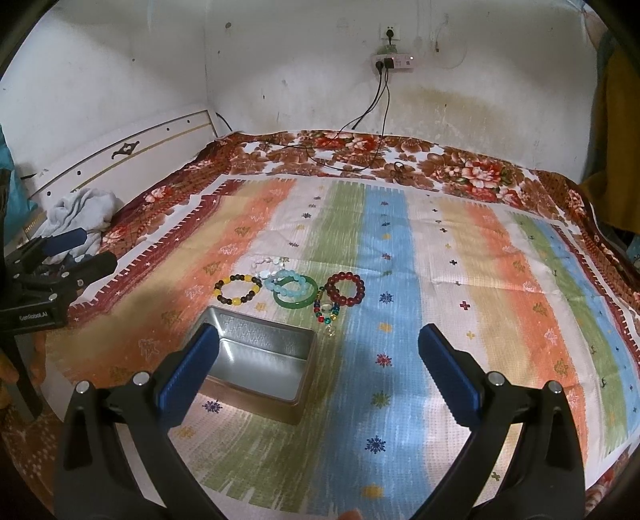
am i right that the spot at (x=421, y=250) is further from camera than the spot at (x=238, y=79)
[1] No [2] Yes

[1]

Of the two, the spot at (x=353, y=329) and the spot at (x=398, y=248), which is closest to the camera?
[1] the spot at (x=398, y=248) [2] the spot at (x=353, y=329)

[2]

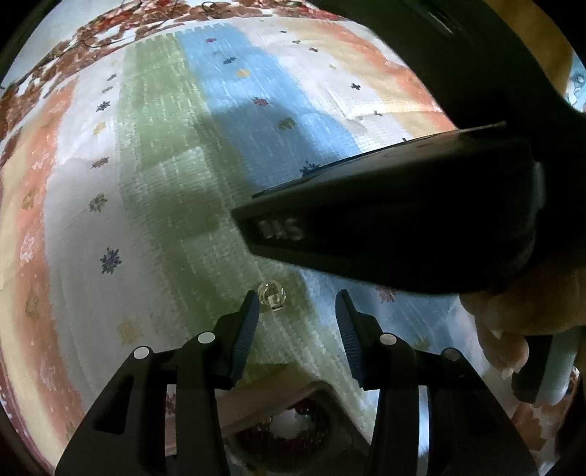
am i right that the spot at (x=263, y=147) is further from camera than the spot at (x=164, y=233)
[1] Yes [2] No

[1]

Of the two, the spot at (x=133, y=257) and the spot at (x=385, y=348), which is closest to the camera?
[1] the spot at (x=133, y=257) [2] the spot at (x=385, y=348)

[2]

